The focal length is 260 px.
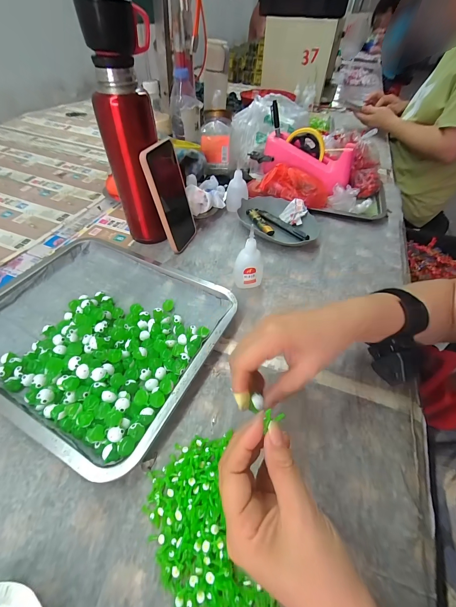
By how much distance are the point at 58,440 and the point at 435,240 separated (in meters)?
1.072

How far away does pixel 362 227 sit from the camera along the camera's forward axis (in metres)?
0.523

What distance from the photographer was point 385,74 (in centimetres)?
183.0

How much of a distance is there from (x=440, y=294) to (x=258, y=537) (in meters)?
0.322

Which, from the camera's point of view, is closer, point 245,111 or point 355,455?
point 355,455

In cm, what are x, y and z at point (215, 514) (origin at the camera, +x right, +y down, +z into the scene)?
(-1.1, 17.6, 21.8)

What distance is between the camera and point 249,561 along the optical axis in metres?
0.152

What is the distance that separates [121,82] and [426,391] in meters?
1.189

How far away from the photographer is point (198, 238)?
49.7cm

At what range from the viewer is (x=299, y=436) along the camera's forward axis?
274 mm

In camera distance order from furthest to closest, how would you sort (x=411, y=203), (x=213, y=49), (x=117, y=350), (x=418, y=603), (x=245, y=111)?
(x=411, y=203)
(x=213, y=49)
(x=245, y=111)
(x=117, y=350)
(x=418, y=603)

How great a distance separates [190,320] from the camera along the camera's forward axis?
36.5cm

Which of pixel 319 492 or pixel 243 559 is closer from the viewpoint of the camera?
pixel 243 559

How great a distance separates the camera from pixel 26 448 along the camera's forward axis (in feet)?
0.842

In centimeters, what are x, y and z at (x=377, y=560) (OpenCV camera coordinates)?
(12.2, 21.0, 21.4)

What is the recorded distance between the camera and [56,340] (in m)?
0.313

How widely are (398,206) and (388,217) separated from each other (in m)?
0.070

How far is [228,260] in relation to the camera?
0.457 metres

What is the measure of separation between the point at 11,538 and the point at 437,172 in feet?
4.051

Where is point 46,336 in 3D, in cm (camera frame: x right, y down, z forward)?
(-23.3, 4.3, 33.6)

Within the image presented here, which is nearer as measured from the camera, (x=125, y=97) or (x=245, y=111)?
(x=125, y=97)

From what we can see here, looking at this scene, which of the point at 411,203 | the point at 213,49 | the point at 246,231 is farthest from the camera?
the point at 411,203

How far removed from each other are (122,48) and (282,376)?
41.5 centimetres
